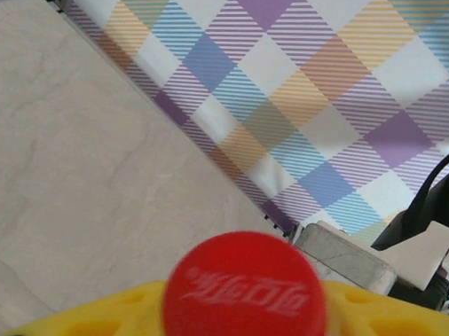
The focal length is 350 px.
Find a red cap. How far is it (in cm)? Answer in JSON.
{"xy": [244, 312], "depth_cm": 6.1}
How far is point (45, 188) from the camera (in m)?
0.49
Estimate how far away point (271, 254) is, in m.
0.07
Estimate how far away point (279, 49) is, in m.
0.63
